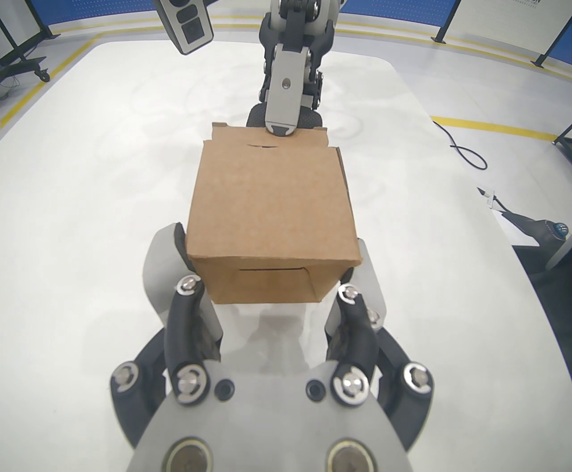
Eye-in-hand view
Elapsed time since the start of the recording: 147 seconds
distance camera pixel x=146, y=355
3.1in
Could you estimate how far pixel x=417, y=453 is from the camera?
4.6in
i need the depth for pixel x=240, y=212
4.0in
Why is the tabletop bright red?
The tabletop is not red; it is white.
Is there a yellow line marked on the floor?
Yes, yellow lines are visible on the floor.
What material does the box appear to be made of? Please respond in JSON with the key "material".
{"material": "cardboard"}
Given pixel x=299, y=150 and the carton @ x=272, y=210, return the one farther from the camera.
pixel x=299, y=150
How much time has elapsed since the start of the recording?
The elapsed time since the start of the recording is 147 seconds.
